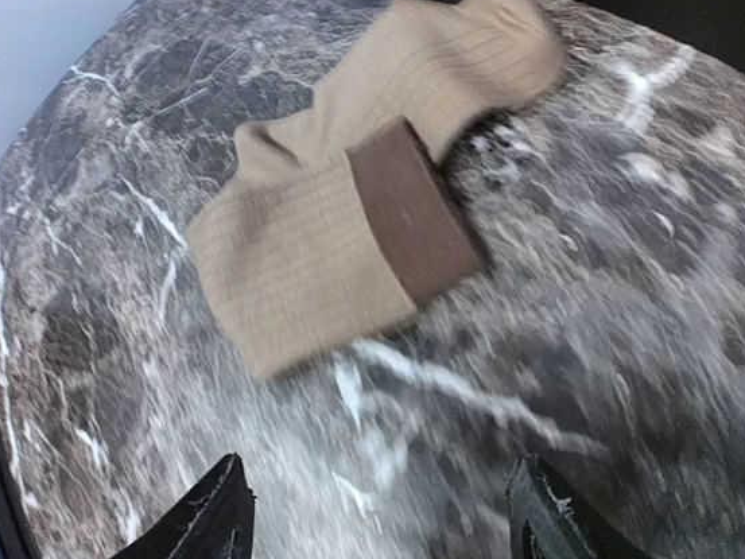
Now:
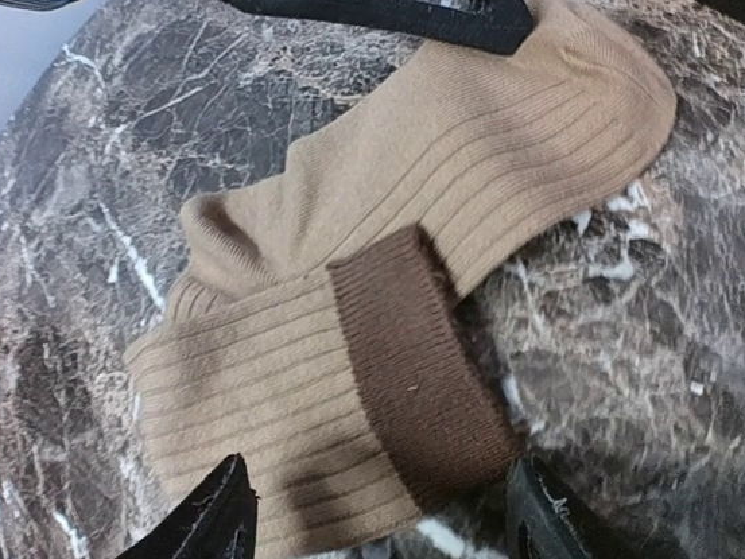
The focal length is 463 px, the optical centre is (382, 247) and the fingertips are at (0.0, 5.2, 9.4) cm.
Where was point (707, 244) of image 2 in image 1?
[567, 149]
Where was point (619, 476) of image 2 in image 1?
[517, 299]
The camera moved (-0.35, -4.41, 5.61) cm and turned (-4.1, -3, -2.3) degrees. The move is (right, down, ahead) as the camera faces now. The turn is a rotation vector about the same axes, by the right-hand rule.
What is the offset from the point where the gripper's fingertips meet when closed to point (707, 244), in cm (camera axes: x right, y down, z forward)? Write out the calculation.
In image 1: (567, 149)
Lens distortion: too large to triangulate
Depth: about 9.8 cm
Right of the camera: about 8.3 cm
Down from the camera: about -0.1 cm
Offset = (right, down, depth) - fingertips = (8.3, -0.1, 9.8) - (0.0, 5.2, 9.4) = (8.3, -5.3, 0.4) cm
Would the fingertips close on that exact spot? no
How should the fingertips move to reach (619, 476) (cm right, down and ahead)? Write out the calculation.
In image 1: (517, 299)
Lens distortion: too large to triangulate
Depth: about 8.8 cm
Right of the camera: about 5.5 cm
Down from the camera: about 5.3 cm
Offset = (right, down, depth) - fingertips = (5.5, 5.3, 8.8) - (0.0, 5.2, 9.4) = (5.5, 0.1, -0.6) cm
Would the fingertips close on that exact spot? no
